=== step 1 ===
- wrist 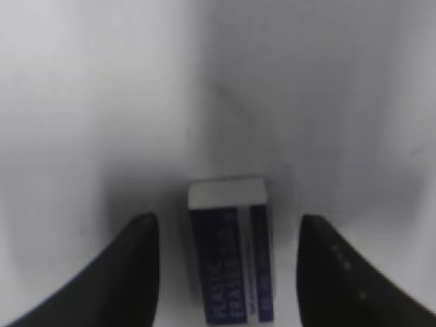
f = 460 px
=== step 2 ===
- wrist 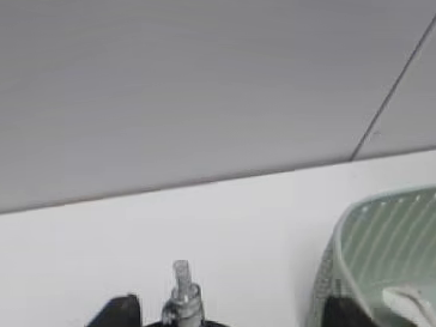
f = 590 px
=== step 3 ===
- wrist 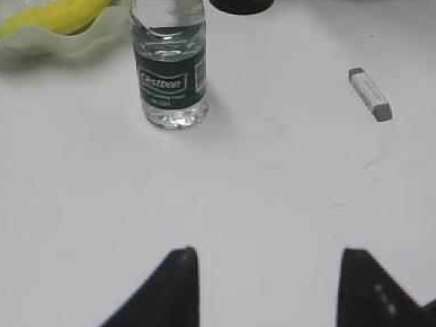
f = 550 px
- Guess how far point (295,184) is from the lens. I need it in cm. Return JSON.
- {"value_cm": 45.0}
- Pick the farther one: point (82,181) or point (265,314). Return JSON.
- {"value": "point (82,181)"}
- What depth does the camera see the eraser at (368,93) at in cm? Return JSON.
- {"value_cm": 50.8}
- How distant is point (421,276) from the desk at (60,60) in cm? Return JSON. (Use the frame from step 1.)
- {"value_cm": 11.6}
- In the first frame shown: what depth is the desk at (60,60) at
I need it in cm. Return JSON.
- {"value_cm": 10.0}
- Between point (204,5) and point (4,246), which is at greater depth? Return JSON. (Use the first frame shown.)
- {"value": "point (4,246)"}
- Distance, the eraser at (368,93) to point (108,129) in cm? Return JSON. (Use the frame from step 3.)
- {"value_cm": 24.0}
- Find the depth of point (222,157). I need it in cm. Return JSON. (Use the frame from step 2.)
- {"value_cm": 38.2}
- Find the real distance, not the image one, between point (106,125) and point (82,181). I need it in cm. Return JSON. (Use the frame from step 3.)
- {"value_cm": 6.4}
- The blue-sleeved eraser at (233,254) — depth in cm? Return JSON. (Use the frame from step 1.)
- {"value_cm": 12.0}
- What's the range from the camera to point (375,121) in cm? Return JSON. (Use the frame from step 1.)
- {"value_cm": 11.0}
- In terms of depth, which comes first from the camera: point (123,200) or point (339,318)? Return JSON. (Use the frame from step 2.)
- {"value": "point (339,318)"}
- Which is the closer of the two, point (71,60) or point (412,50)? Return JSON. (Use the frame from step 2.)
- {"value": "point (71,60)"}
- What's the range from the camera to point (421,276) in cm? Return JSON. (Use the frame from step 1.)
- {"value_cm": 13.9}
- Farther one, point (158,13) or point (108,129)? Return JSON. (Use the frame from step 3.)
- {"value": "point (108,129)"}
